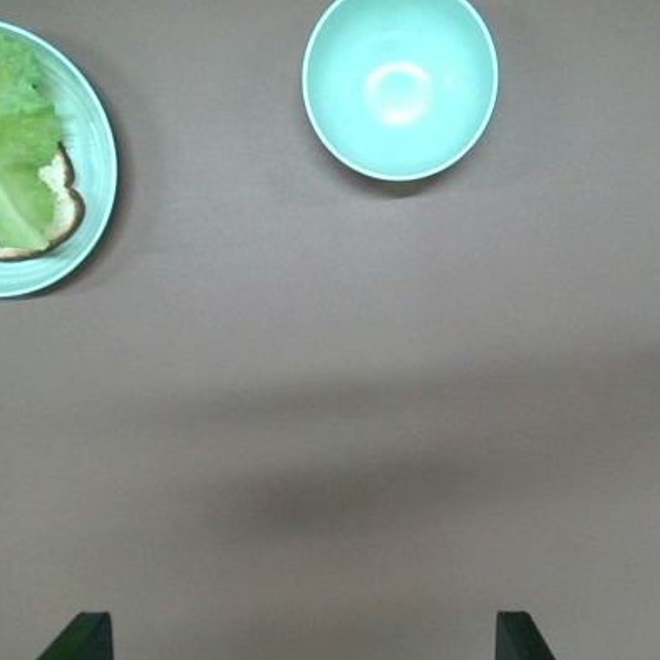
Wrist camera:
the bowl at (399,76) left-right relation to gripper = right
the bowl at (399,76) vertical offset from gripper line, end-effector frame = 261 mm up
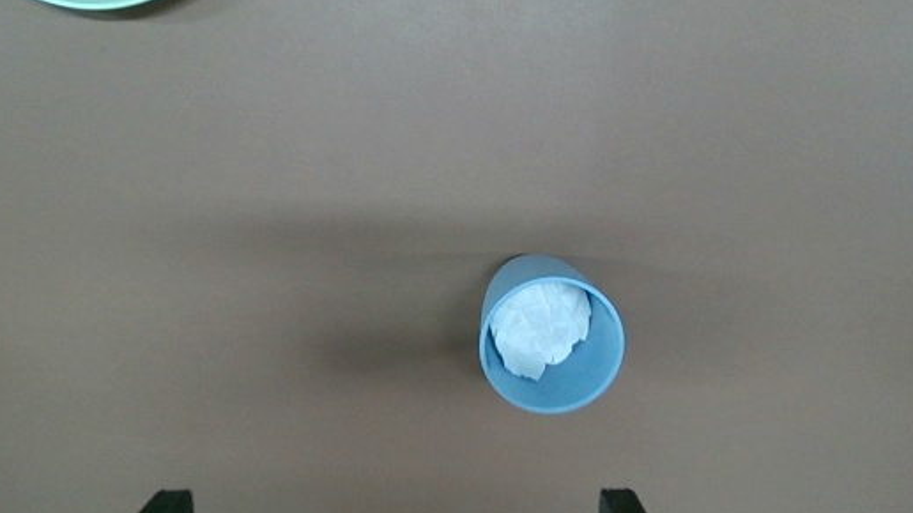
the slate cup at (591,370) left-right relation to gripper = right
